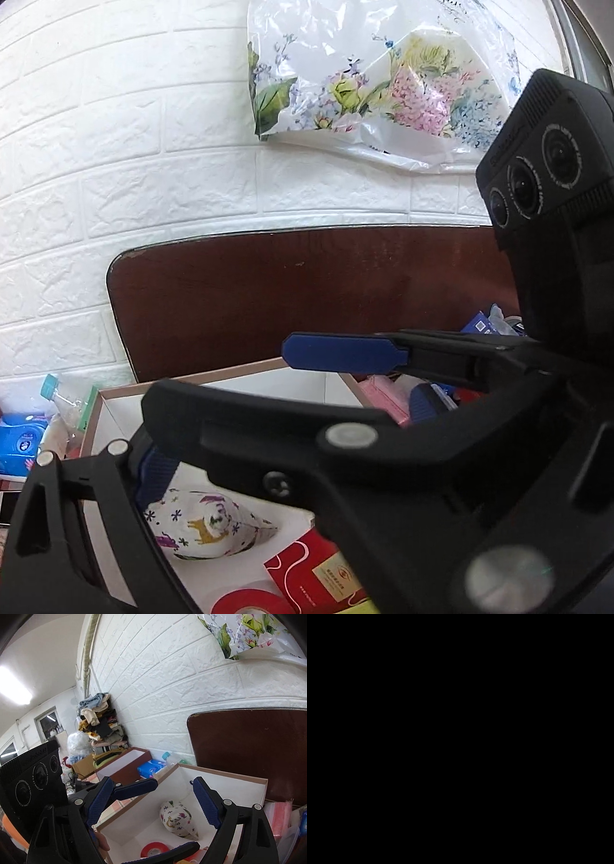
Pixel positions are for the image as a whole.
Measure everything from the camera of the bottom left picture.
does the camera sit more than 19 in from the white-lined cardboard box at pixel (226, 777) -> no
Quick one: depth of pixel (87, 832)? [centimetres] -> roughly 4.6 cm
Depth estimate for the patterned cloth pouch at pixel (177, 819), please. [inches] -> roughly 8.0 in
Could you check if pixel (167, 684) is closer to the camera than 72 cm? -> yes
